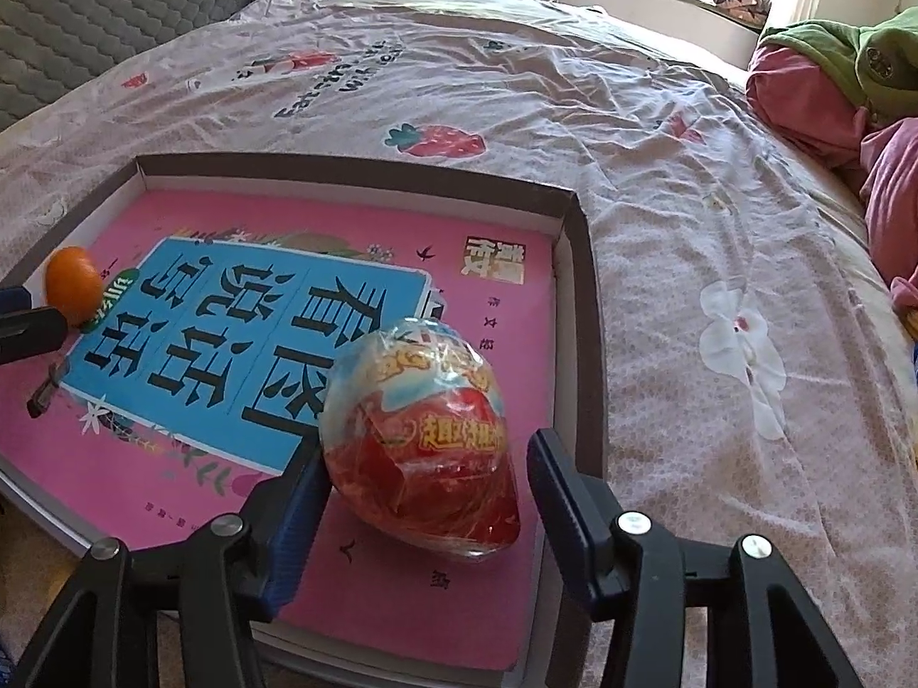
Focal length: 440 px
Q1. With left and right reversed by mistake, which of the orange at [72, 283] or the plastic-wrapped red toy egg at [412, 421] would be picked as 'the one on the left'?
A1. the plastic-wrapped red toy egg

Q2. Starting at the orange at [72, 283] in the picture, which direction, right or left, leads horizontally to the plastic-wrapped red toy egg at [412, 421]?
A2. right

